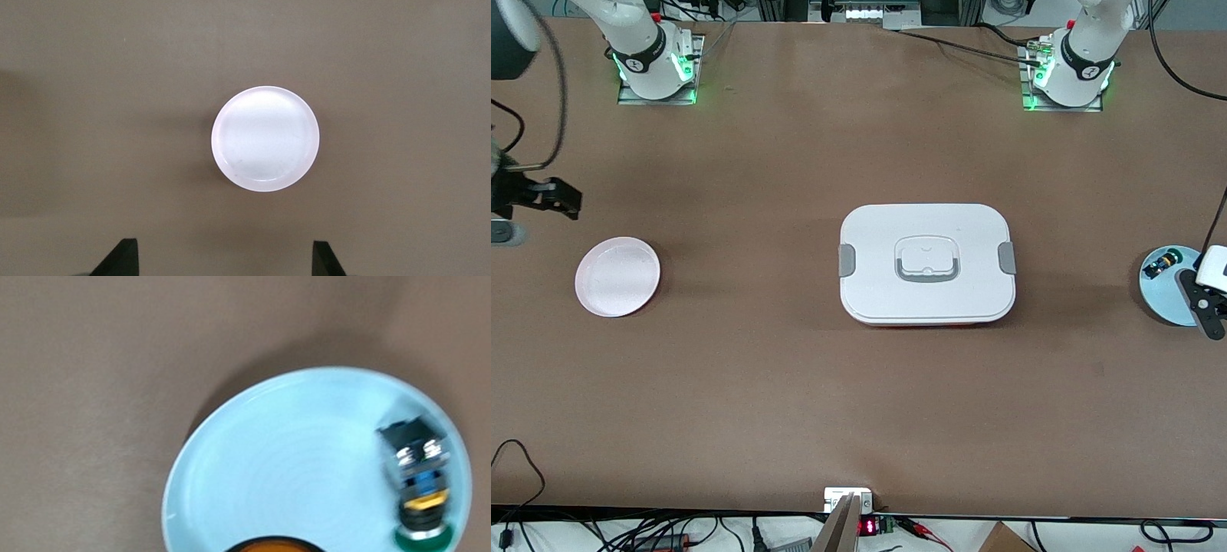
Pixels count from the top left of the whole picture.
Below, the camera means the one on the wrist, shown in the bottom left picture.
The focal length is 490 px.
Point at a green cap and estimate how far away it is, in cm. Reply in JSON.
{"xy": [419, 480], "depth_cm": 26.9}
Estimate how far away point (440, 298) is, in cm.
27.2
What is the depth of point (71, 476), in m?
0.277
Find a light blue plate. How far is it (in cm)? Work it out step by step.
Pixel: (285, 466)
Edge pixels: (173, 464), (469, 503)
Apparent size = sqrt((469 - 173)^2 + (503 - 464)^2) = 299 px
Real size: about 17.9 cm
Distance = focal length * real size / apparent size = 490 * 17.9 / 299 = 29.3 cm
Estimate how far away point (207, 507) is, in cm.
29.4
